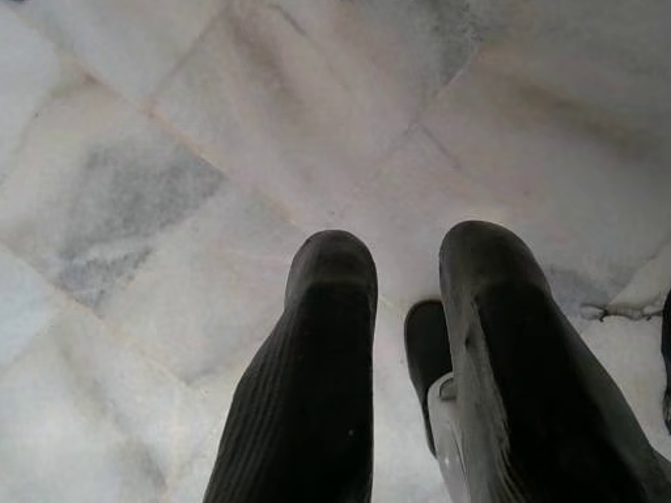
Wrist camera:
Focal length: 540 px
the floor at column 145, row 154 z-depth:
69 centimeters
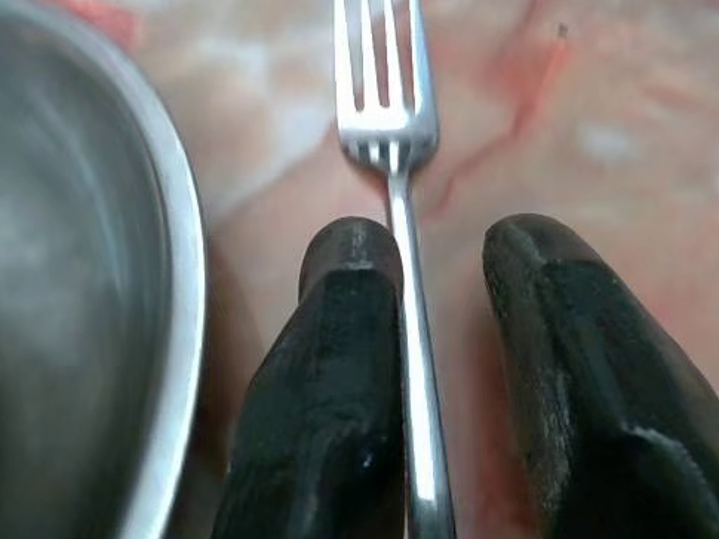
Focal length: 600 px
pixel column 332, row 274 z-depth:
8 centimeters
